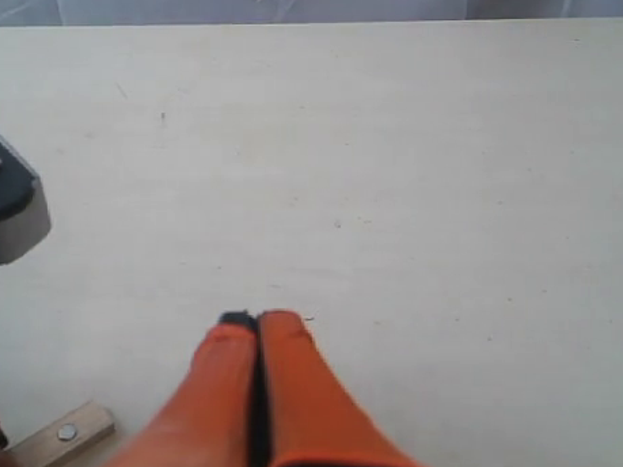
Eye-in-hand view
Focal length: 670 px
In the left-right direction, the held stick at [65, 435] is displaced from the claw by 8cm left.
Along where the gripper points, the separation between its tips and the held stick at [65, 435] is 14cm.
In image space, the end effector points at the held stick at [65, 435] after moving down.
